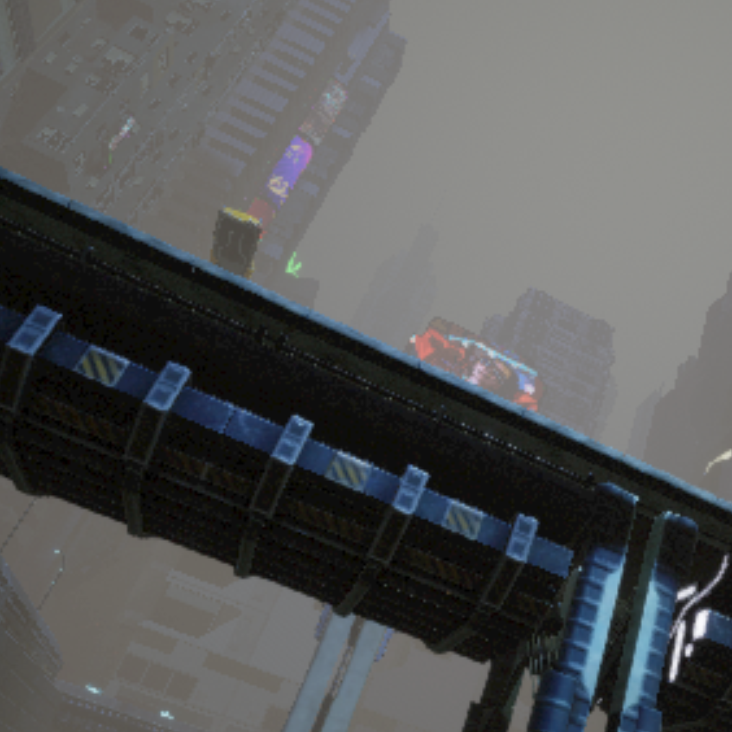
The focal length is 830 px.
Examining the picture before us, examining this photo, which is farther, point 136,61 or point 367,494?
point 136,61

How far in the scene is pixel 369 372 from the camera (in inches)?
379

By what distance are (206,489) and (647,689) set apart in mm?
5208

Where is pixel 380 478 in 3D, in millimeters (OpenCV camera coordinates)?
(216, 1259, 9041)

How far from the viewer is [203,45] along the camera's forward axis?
74456mm

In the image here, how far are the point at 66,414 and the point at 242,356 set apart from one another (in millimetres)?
1793

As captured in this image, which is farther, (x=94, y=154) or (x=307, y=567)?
(x=94, y=154)

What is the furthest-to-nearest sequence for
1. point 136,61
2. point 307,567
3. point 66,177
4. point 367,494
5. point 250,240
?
point 136,61 > point 66,177 > point 250,240 > point 307,567 > point 367,494

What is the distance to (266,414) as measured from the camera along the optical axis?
9.47 metres

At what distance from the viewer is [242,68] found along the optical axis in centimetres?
8239

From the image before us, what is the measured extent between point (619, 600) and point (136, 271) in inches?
327

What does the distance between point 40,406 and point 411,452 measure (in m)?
3.72

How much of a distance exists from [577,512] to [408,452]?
203cm

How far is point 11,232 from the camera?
9370 millimetres

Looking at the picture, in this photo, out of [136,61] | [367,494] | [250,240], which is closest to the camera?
[367,494]

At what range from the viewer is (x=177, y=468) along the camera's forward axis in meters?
9.09

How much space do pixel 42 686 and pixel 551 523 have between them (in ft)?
144

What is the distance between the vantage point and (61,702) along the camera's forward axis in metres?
52.5

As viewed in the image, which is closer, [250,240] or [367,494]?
[367,494]

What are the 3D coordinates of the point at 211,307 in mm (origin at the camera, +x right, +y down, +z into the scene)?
(-1590, -581, 9799)

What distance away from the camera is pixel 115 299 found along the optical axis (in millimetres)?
9236

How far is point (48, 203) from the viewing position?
9349 mm

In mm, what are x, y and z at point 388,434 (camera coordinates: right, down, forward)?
(306, 792, 9162)
